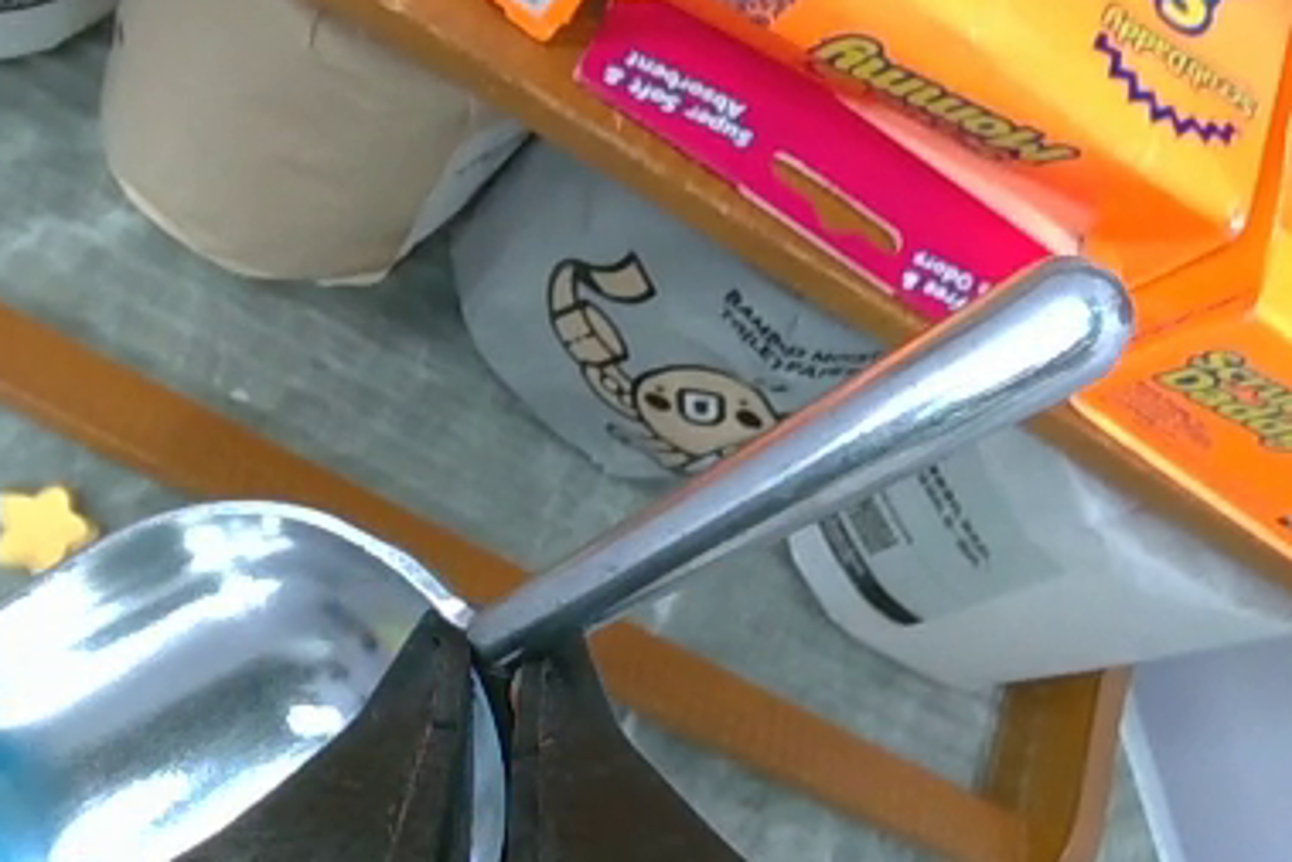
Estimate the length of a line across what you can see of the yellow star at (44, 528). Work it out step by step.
Real size ≈ 2.0 cm
Endpoints: (1, 528), (93, 528)
Size in pixels = 93 − 1 = 92 px
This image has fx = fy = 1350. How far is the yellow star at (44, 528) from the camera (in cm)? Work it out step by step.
Distance from the camera = focal length × real size / size in pixels = 1350 × 2.0 / 92 = 29.3 cm
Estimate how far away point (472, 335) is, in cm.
35.5
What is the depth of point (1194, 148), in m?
0.213
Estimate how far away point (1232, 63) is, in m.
0.220
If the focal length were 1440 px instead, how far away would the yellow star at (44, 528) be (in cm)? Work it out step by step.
Distance from the camera = focal length × real size / size in pixels = 1440 × 2.0 / 92 = 31.3 cm
